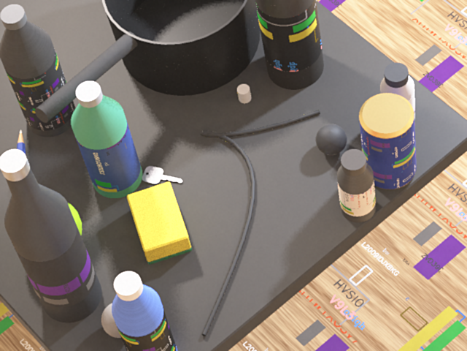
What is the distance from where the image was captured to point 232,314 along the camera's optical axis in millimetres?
1837

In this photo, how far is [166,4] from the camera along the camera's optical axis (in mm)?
2111

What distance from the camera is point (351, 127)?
6.445 ft

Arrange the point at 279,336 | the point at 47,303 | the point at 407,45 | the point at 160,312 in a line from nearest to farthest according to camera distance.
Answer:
the point at 160,312
the point at 47,303
the point at 279,336
the point at 407,45

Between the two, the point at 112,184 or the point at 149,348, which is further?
the point at 112,184

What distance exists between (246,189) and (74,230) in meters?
0.28

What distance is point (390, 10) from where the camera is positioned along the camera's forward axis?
9.404 feet

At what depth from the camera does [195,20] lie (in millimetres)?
2089

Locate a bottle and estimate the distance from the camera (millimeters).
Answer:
(49,243), 1707 millimeters

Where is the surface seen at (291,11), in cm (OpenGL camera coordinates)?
(7.2, 20.2, -187.4)

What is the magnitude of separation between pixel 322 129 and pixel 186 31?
0.899ft

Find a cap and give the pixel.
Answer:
(244, 93)

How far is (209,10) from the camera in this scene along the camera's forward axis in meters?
2.10

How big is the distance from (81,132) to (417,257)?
901 mm

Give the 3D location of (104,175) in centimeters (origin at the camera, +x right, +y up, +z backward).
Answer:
(-16.2, 0.0, -190.6)

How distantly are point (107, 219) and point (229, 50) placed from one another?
0.890 feet

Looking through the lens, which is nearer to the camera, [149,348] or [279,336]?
[149,348]

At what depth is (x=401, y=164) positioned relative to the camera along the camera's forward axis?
1.86 metres

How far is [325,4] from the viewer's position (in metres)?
2.89
